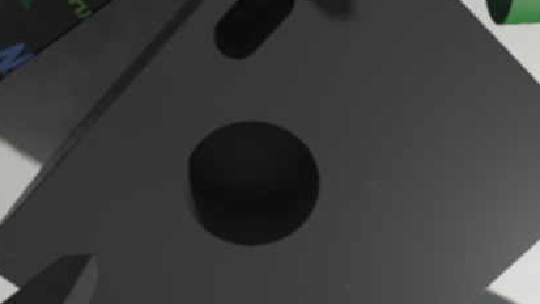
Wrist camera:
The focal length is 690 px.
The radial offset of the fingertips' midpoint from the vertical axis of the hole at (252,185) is 1.6 cm.
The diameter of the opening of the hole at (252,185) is 3.4 cm.
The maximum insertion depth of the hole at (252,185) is 1.9 cm.
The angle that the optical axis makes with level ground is 69°.
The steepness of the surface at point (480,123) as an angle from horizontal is 0°.
